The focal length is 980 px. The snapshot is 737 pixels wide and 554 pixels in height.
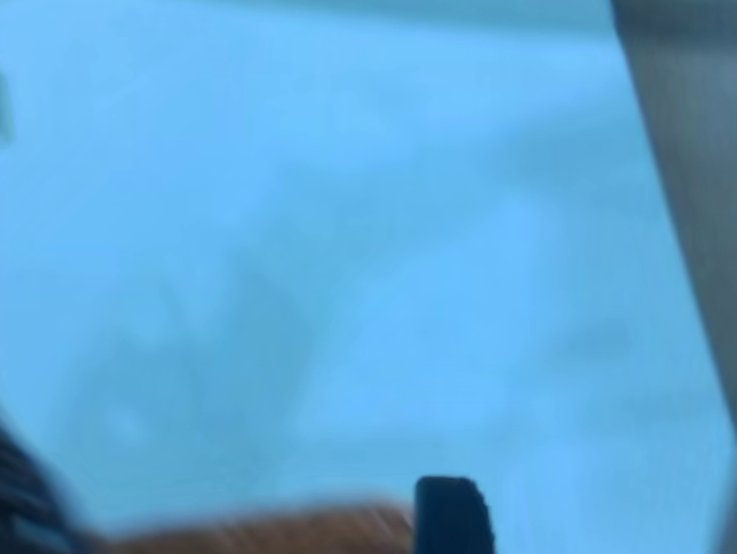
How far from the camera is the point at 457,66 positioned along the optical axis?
0.485 metres

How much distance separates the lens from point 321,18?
1.643ft

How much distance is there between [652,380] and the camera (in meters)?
0.412

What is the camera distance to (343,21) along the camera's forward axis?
49.9 centimetres

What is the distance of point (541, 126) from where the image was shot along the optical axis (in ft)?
1.537

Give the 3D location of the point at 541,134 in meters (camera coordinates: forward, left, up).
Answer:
(0.466, -0.080, 0.066)

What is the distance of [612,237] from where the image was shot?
44.2 cm

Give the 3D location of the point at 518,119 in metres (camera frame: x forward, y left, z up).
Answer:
(0.470, -0.070, 0.073)

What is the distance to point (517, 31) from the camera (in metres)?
0.495

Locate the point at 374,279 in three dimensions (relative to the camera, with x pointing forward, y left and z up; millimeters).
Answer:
(431, -2, -1)

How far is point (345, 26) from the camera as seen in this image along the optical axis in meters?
0.497

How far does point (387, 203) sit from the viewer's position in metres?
0.449
